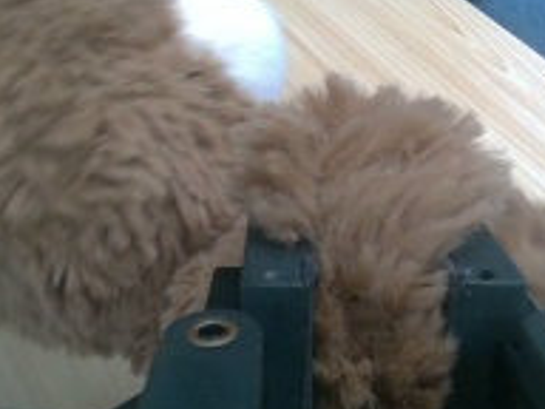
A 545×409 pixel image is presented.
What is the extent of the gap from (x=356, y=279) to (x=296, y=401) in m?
0.018

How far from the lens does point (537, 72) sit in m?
0.485

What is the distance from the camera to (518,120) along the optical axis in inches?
17.72

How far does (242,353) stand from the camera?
0.221ft

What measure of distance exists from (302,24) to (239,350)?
0.476m

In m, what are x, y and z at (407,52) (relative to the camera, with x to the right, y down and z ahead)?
(0.109, -0.123, 0.493)

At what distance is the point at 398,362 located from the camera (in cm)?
8.1

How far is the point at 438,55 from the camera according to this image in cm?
49.3

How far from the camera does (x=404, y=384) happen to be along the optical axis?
0.080 metres

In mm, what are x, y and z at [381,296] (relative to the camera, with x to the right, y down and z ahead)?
(15, 12, 82)

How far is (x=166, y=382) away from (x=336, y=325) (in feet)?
0.095

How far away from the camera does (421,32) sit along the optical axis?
1.679 ft

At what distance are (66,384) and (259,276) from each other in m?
0.273

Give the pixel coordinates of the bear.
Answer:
(55, 123)

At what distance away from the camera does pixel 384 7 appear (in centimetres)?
53.1
